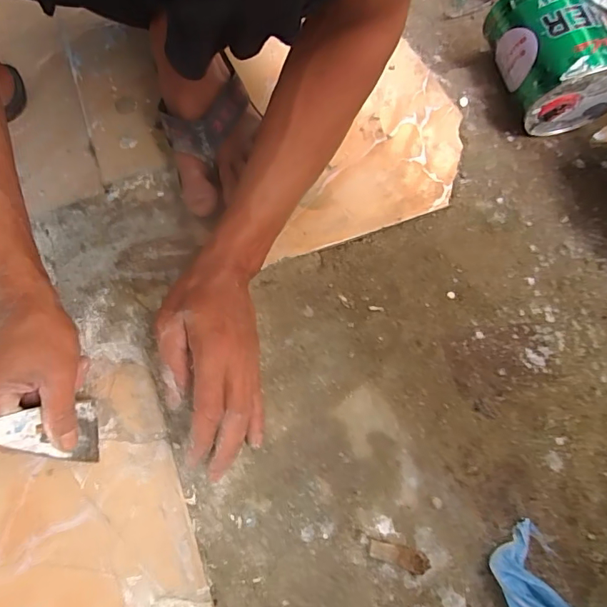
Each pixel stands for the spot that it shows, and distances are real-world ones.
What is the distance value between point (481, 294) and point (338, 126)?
0.206 meters

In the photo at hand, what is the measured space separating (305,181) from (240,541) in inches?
11.31

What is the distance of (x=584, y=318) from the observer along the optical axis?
0.453m

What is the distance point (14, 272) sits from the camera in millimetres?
305

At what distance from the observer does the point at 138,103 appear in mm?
486

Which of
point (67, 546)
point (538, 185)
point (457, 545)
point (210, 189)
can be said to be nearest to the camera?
point (67, 546)

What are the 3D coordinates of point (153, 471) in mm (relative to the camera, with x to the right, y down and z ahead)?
(-119, 130, 360)

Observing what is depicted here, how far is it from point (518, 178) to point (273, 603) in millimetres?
457

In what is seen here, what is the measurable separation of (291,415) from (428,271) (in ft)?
0.618

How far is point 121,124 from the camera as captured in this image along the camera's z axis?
47.5cm

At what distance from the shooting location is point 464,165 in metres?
0.497

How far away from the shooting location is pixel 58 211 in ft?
1.413

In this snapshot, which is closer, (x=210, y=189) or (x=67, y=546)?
(x=67, y=546)

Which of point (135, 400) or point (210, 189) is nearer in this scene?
point (135, 400)

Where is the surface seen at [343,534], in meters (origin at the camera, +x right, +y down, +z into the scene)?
(0.027, 0.170, 0.365)

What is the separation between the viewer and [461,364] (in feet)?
1.383

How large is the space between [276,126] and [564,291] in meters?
0.311

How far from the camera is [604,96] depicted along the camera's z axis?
0.490 m

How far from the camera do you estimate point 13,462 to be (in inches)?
13.89

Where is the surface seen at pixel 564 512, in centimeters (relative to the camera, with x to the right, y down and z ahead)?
(19.3, 15.4, 38.8)

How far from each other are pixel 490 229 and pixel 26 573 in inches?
19.27

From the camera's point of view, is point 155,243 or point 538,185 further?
point 538,185

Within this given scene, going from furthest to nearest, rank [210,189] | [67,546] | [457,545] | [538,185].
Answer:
[538,185], [210,189], [457,545], [67,546]
